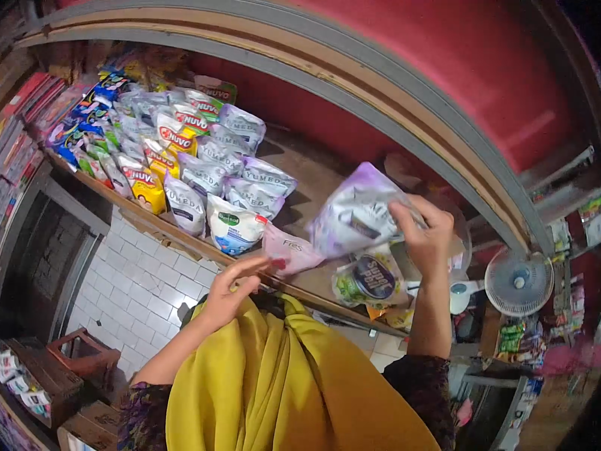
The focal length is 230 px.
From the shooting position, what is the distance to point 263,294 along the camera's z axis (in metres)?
0.578

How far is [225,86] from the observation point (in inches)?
20.97

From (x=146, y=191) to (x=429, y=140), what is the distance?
588 millimetres

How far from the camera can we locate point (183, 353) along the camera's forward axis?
280mm

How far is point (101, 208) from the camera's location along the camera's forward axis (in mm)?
1074

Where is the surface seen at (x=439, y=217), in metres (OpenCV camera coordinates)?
(0.168, -0.010, 0.242)

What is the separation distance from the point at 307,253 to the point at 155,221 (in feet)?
1.375

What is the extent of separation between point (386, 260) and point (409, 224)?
0.762ft

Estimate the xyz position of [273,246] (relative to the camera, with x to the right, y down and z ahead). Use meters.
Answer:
(-0.056, 0.044, 0.481)

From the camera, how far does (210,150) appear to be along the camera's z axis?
0.494 m

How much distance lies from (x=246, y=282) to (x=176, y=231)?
0.349 metres

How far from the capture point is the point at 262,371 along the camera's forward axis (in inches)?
8.40

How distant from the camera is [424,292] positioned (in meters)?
0.281

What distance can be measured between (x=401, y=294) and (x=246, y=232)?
14.53 inches

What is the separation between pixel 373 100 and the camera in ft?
0.913

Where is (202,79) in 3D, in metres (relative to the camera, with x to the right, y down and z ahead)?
(-0.265, -0.413, 0.508)

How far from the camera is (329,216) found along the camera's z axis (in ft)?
1.110
